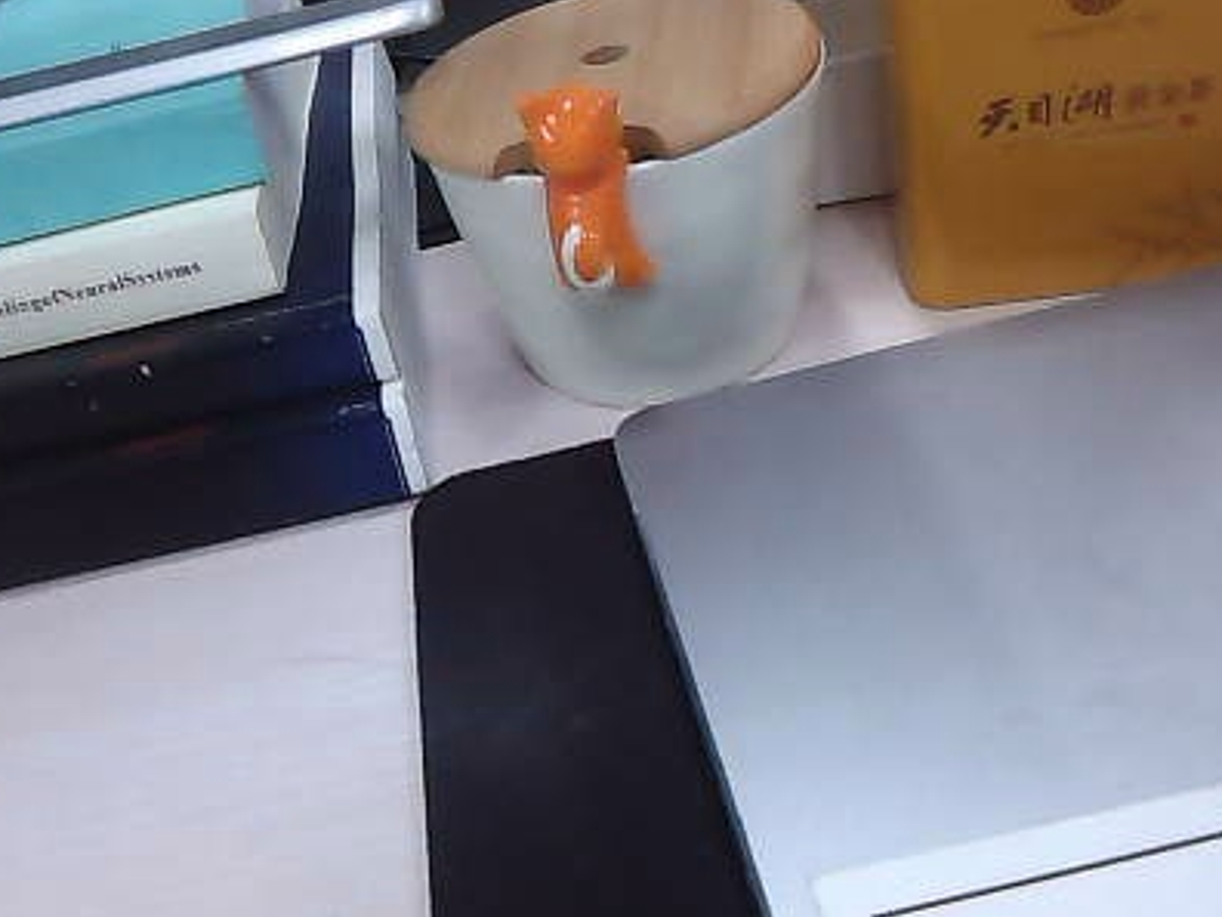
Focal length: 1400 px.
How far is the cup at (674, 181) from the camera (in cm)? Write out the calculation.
True size ≈ 8.7 cm
Edges: (468, 241), (815, 142)
Apparent size = √((815 − 468)² + (241 − 142)²) = 361 px
Depth = focal length × true size / apparent size = 1400 × 8.7 / 361 = 33.7 cm
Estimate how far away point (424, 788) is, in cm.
27.7
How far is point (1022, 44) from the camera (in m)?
0.328
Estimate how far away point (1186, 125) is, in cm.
33.5
